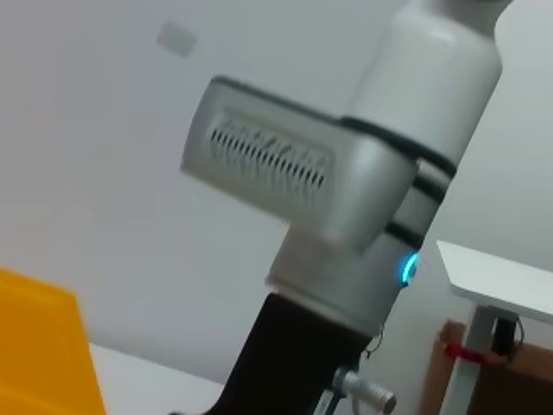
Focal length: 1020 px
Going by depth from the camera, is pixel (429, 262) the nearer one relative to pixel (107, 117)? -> No.
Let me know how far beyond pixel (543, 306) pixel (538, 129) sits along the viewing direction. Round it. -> 60 cm.
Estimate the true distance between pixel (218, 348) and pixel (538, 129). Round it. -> 182 cm.
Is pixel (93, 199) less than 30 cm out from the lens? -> No.
